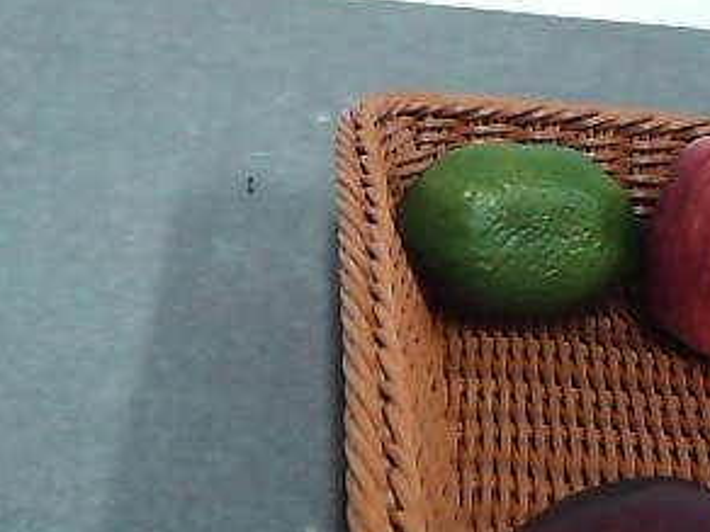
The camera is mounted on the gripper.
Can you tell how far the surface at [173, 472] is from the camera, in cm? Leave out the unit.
31.0
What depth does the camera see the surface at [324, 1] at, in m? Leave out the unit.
0.711
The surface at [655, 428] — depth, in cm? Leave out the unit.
33.2
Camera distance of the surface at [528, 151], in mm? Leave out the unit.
360
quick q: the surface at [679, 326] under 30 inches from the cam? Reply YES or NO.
YES
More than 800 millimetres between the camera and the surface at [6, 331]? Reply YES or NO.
NO
